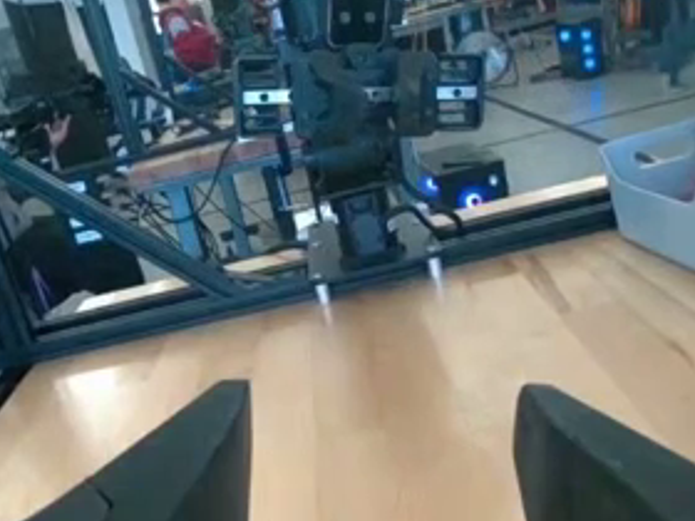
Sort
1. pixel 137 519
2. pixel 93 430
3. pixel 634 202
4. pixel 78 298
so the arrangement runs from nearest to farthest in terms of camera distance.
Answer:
pixel 137 519 → pixel 93 430 → pixel 634 202 → pixel 78 298

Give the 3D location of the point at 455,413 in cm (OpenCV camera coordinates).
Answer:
(6.7, 9.6, 50.8)

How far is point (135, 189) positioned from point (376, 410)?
1550mm

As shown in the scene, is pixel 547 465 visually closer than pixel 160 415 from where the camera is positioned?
Yes

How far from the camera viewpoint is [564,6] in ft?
14.437

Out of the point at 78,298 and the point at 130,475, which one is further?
the point at 78,298

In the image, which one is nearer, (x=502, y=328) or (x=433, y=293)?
(x=502, y=328)

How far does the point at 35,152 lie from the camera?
1928 mm

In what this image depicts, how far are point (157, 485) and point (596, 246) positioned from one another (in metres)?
0.694

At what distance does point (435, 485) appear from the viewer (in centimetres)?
44.0

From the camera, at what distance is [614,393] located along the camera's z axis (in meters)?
0.487

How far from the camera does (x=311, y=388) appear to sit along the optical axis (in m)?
0.584

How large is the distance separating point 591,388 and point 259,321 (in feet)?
1.092

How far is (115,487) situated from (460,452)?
41.0 centimetres

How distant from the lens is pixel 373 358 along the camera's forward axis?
0.611m

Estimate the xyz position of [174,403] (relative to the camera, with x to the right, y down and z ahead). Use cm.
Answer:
(-13.2, 10.9, 61.0)

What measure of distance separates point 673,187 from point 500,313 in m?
0.216

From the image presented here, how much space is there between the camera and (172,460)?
0.260 feet

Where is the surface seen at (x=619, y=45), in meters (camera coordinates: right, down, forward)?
(1.426, -1.126, 4.392)

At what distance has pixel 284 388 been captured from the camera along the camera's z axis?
1.945 ft

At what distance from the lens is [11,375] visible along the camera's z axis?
74.3 centimetres

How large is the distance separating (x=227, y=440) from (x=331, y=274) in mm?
666

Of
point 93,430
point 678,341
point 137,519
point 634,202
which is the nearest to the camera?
point 137,519
